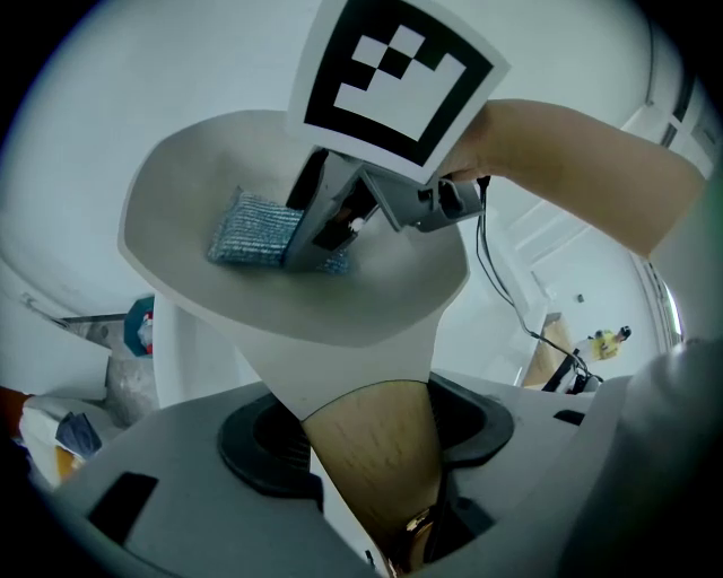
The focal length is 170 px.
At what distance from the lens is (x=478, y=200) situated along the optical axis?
0.415 feet

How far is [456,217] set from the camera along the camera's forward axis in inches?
5.11

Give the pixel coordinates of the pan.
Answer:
(384, 288)

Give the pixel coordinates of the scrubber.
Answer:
(251, 231)

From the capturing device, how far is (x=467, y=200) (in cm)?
12.5
